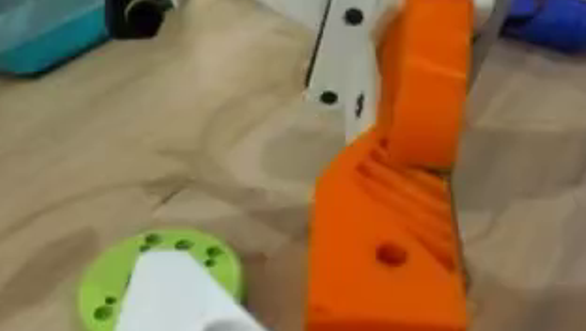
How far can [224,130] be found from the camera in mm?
524

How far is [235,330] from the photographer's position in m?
0.111

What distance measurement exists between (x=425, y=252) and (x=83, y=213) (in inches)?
13.29

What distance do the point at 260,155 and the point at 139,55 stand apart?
196 millimetres

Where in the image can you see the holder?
(111, 284)

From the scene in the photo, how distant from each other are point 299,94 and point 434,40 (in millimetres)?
373

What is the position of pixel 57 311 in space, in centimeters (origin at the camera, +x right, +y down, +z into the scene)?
(-13.1, 8.1, 38.4)

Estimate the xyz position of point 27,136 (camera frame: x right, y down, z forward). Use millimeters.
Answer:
(-202, -22, 527)

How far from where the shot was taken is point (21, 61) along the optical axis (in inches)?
23.16

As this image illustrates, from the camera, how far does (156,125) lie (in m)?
0.534

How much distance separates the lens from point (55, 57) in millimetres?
608

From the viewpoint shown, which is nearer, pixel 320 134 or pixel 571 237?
pixel 571 237

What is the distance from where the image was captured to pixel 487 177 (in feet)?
1.545

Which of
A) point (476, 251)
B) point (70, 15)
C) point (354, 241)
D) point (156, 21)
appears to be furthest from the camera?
point (70, 15)

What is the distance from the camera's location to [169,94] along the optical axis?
57.0cm

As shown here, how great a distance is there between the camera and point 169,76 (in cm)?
59.7

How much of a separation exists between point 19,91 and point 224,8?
225 mm

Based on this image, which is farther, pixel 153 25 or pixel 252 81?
pixel 252 81
